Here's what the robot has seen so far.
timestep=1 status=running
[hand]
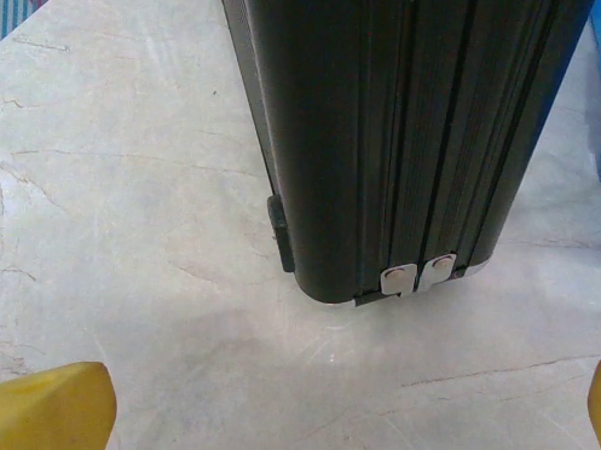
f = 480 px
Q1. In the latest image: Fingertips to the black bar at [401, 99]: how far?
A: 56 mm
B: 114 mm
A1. A

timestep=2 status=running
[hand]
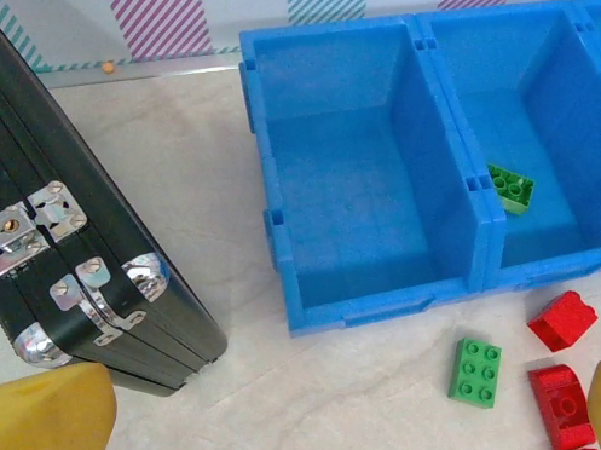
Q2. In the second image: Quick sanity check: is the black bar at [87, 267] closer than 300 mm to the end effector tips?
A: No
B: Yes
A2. B

